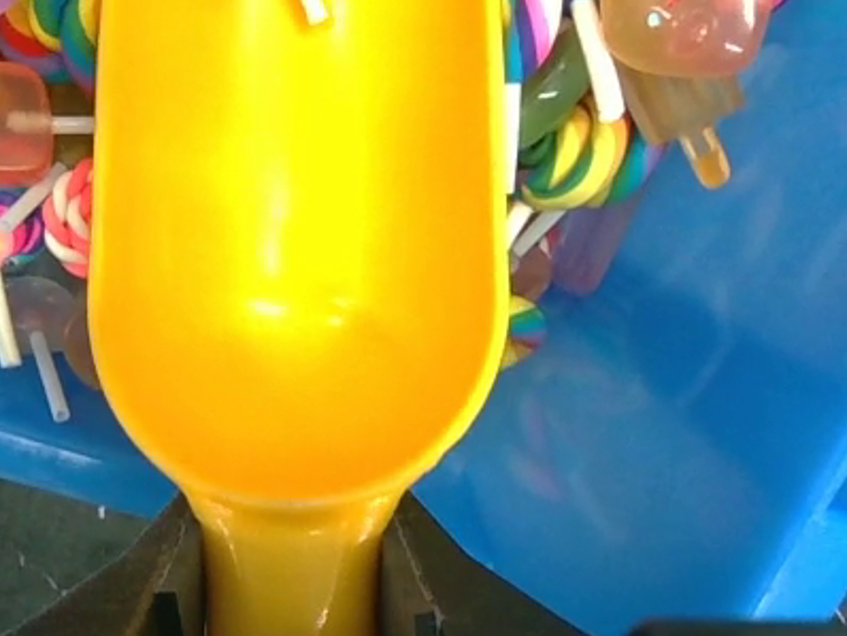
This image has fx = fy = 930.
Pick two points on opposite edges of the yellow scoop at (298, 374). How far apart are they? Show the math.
Real size ≈ 5.3 cm
Endpoints: (101, 374), (492, 374)
Apparent size = 492 - 101 = 391 px
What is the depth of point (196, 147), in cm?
14.4
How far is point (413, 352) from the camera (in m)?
0.136
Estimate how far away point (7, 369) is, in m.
0.163
